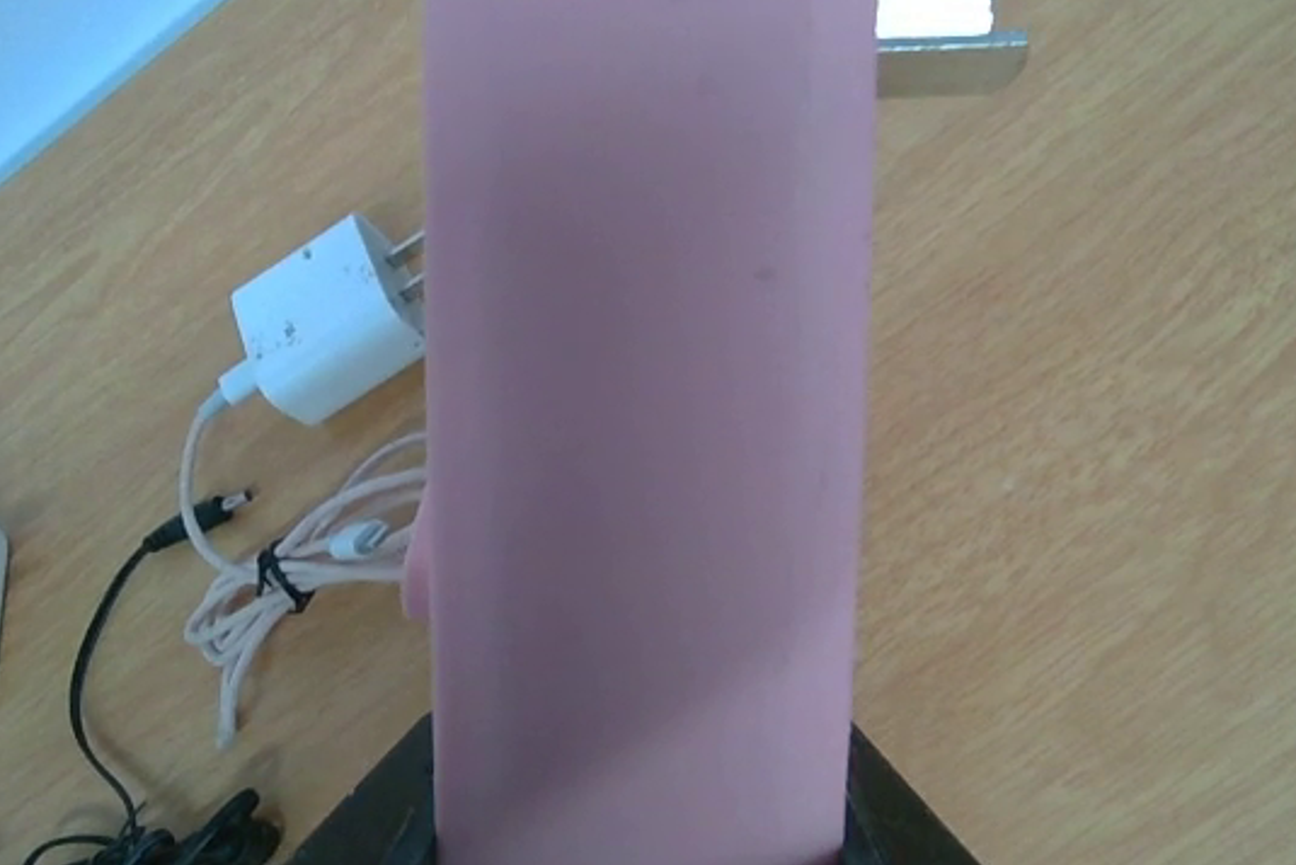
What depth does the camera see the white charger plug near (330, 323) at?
Around 244 millimeters
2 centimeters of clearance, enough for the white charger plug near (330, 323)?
No
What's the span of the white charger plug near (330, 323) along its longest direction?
Around 62 millimeters
